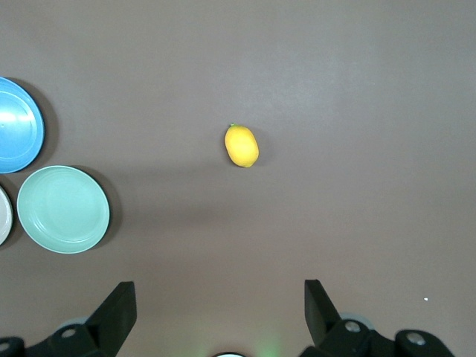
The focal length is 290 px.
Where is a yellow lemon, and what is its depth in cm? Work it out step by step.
Location: (240, 141)
Edges: (234, 123), (248, 166)
Size in the image = √((248 − 234)² + (166 − 123)²) = 45 px
Physical size ≈ 9.0 cm
Depth = focal length × physical size ÷ size in the image = 290 × 9.0 ÷ 45 = 58.0 cm
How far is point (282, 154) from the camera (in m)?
0.609
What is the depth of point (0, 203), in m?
0.619
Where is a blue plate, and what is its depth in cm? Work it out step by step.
Location: (22, 126)
Edges: (22, 88), (22, 168)
Size in the image = 168 − 88 = 80 px
Physical size ≈ 16.2 cm
Depth = focal length × physical size ÷ size in the image = 290 × 16.2 ÷ 80 = 58.7 cm
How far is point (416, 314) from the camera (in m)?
0.675
